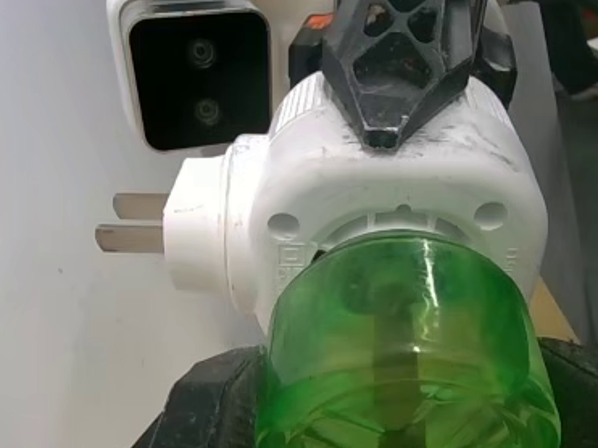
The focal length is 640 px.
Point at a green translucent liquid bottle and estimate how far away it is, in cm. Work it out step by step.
Position in the image: (410, 421)
Edges: (263, 382), (547, 382)
Size in pixels = 547 − 263 = 284 px
Physical size ≈ 3.8 cm
Distance = focal length × physical size / size in pixels = 640 × 3.8 / 284 = 8.6 cm
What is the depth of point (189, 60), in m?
0.173
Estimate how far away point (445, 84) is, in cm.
11.1
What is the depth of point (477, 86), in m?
0.121
